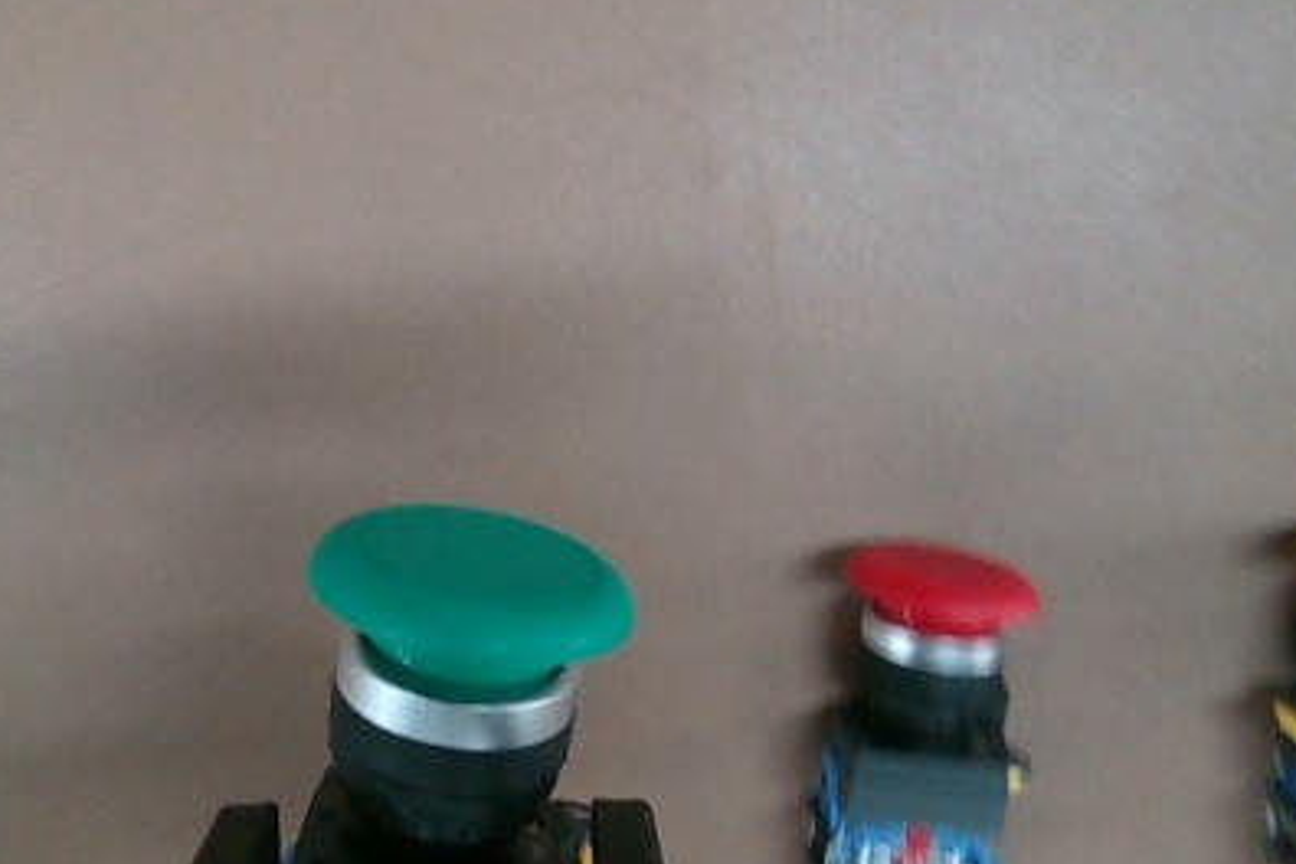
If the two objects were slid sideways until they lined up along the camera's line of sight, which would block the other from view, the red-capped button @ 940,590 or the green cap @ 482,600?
the green cap
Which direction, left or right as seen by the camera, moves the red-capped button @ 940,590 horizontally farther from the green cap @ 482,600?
right
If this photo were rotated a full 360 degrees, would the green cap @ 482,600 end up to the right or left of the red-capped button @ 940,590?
left
